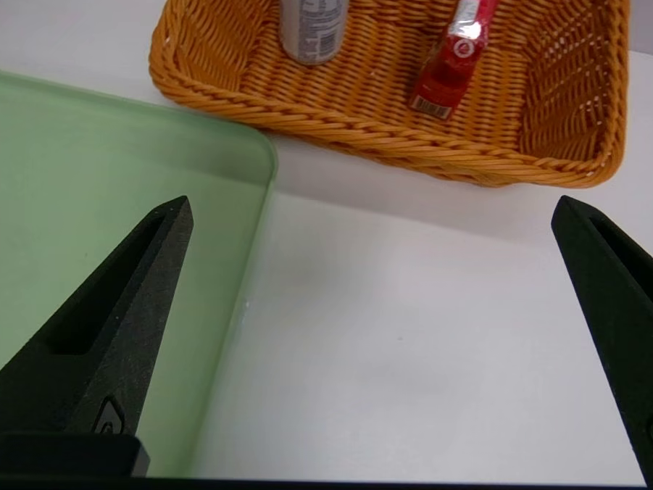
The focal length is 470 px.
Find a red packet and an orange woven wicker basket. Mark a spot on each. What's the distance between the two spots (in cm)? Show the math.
Red packet: at (446, 72), depth ≈ 30.9 cm
Orange woven wicker basket: at (533, 132), depth ≈ 35.4 cm
Difference across the image ≈ 8.2 cm
Depth difference = 35.4 − 30.9 = 4.5 cm
Distance = √(difference across the image² + depth difference²) = √(8.2² + 4.5²) = 9.4 cm
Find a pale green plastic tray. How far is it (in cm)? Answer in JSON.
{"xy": [22, 166], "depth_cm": 34.7}
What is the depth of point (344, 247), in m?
0.342
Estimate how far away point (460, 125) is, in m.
0.369
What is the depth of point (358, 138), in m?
0.273
